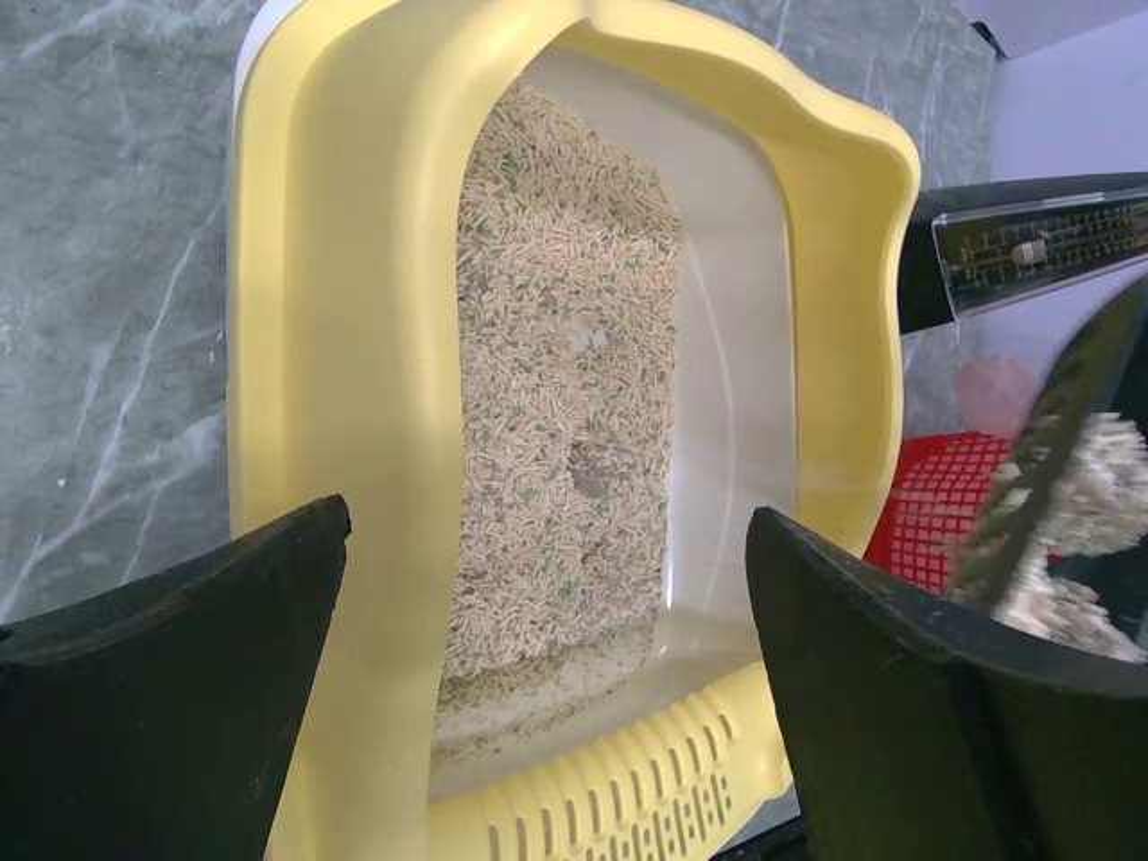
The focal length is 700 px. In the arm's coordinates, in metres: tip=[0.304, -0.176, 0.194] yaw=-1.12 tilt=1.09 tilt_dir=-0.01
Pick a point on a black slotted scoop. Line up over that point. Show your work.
Black slotted scoop: pixel (1098, 375)
Going straight down, the gripper lands at: (465, 509)
Error right in the image ≈ 0.092 m
Error up in the image ≈ 0.031 m
Image right, in the arm's axes = (cos(yaw), sin(yaw)) = (cos(-1.12), sin(-1.12)) = (0.436, -0.900)
Image up, in the arm's axes = (-sin(yaw), cos(yaw)) = (0.900, 0.436)
Move = error right × image right + error up × image up = 0.092 × (0.436, -0.900) + 0.031 × (0.900, 0.436) = (0.068, -0.069) m
Target = tip + move = (0.304, -0.176) + (0.068, -0.069) = (0.372, -0.245) m
Length of the move = √(0.068² + (-0.069)²) = 0.097 m
Lined up before moving (within 0.02 m)? 0.097 ≥ 0.02, so no
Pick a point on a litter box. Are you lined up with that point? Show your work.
Litter box: pixel (365, 97)
Going straight down, the gripper lands at: (465, 509)
Error right in the image ≈ -0.021 m
Error up in the image ≈ 0.103 m
Image right, in the arm's axes = (cos(yaw), sin(yaw)) = (cos(-1.12), sin(-1.12)) = (0.436, -0.900)
Image up, in the arm's axes = (-sin(yaw), cos(yaw)) = (0.900, 0.436)
Move = error right × image right + error up × image up = -0.021 × (0.436, -0.900) + 0.103 × (0.900, 0.436) = (0.084, 0.064) m
Target = tip + move = (0.304, -0.176) + (0.084, 0.064) = (0.388, -0.112) m
Length of the move = √(0.084² + 0.064²) = 0.106 m
Lined up (within 0.02 m)? 0.106 ≥ 0.02, so no
